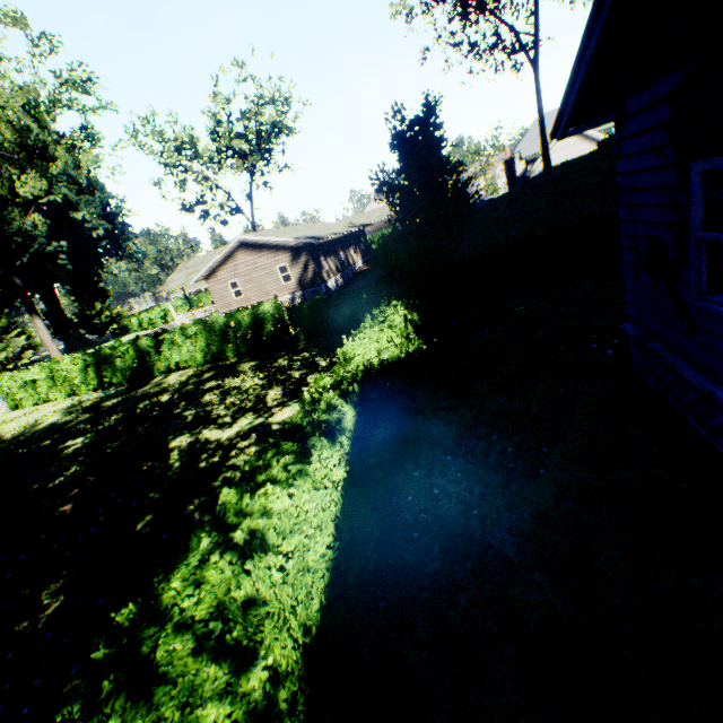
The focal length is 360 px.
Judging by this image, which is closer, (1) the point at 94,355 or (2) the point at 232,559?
(2) the point at 232,559

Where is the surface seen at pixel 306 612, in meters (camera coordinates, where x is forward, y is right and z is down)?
(3.21, -0.49, 2.24)

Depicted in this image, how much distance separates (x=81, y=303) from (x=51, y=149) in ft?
147

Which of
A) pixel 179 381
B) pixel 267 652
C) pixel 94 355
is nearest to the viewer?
pixel 267 652

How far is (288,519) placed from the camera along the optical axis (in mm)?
3471

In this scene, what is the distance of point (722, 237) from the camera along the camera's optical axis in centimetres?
366

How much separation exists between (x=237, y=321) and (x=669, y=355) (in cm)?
1646

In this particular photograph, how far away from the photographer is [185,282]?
32281mm

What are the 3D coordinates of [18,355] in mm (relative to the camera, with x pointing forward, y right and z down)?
(46719, -44310, -803)

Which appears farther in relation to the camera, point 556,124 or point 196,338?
point 196,338

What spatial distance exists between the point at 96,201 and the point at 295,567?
265 feet

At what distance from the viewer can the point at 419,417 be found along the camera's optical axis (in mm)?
7750

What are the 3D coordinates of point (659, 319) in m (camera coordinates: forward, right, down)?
(5.33, 4.39, -0.62)

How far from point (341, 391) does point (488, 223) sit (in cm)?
2536

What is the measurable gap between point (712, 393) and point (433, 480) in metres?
3.67

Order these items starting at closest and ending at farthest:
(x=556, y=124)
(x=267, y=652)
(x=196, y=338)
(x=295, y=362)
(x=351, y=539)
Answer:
(x=267, y=652) < (x=351, y=539) < (x=556, y=124) < (x=295, y=362) < (x=196, y=338)

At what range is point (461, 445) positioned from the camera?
6.39 m

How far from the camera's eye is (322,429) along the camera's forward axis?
5.30 metres

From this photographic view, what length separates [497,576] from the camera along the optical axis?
13.3 ft

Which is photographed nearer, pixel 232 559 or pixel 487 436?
pixel 232 559

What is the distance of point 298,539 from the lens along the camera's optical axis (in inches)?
126

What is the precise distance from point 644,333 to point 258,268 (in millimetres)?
28757

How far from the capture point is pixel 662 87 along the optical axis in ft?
13.6
